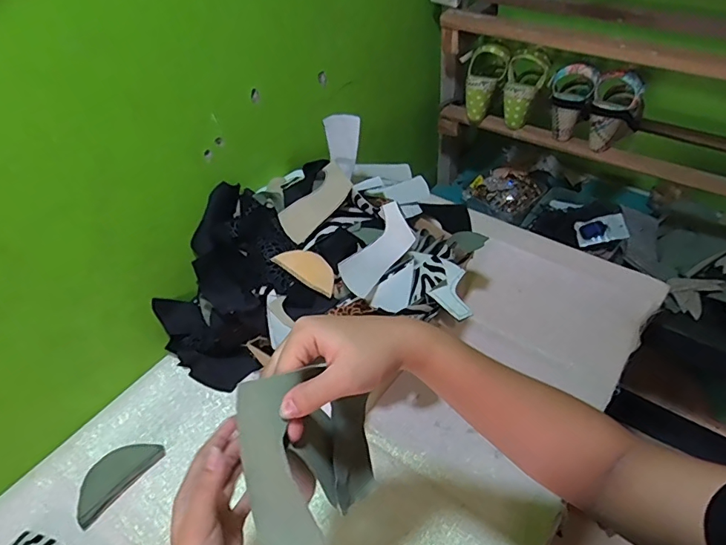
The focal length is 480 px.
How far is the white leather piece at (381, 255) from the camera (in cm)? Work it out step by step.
Opposite edges: (403, 214), (347, 288)
Real size ≈ 12.0 cm
Size in pixels = √((403 − 347)² + (288 − 214)²) = 93 px
Distance from the camera = focal length × real size / size in pixels = 480 × 12.0 / 93 = 61.9 cm
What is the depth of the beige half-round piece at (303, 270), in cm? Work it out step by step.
Opposite edges: (276, 255), (333, 296)
Real size ≈ 9.7 cm
Size in pixels = √((333 − 276)² + (296 − 255)²) = 70 px
Distance from the camera = focal length × real size / size in pixels = 480 × 9.7 / 70 = 66.5 cm
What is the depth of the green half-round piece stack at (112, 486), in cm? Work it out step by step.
Opposite edges: (79, 525), (163, 445)
Real size ≈ 15.2 cm
Size in pixels = √((163 − 79)² + (525 − 445)²) = 116 px
Distance from the camera = focal length × real size / size in pixels = 480 × 15.2 / 116 = 62.9 cm
